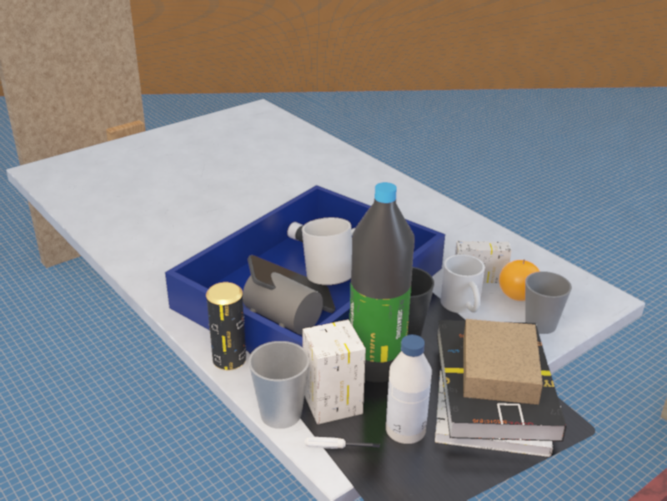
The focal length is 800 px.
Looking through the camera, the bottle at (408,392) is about 105.8 centimetres away.
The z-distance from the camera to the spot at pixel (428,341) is 129.7 centimetres.
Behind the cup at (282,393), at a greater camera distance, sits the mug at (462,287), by 25.4 centimetres.
